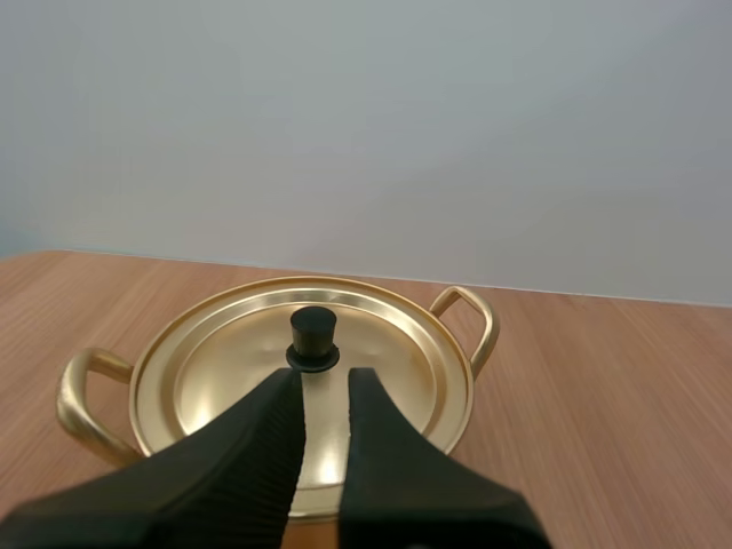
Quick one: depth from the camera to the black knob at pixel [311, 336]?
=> About 20.9 cm from the camera.
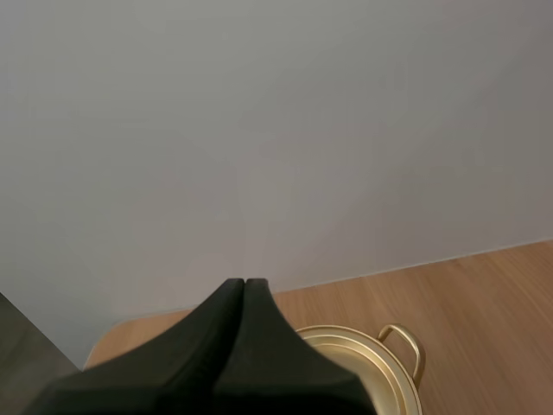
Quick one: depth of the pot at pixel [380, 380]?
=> About 30.9 cm from the camera.
